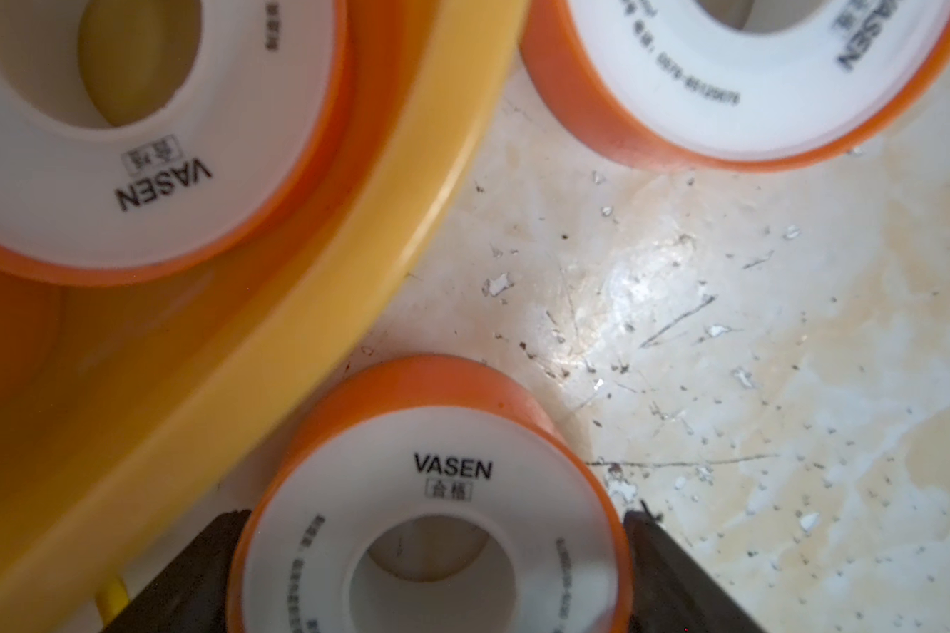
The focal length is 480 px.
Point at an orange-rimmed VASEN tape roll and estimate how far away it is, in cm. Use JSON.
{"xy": [432, 563], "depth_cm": 10.5}
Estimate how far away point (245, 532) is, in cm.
8.2
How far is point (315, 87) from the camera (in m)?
0.07
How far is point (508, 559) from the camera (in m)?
0.09
